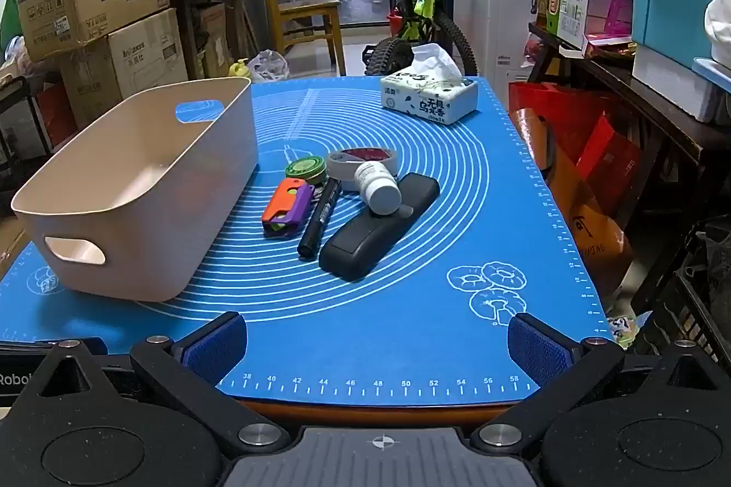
the tissue pack at (441, 101) / the tape roll at (344, 165) distance: 21.6 centimetres.
the tissue pack at (441, 101) depth estimate: 57.8 centimetres.
the tissue pack at (441, 101) long side: 15.4 centimetres.
the tape roll at (344, 165) z-depth: 44.7 centimetres.
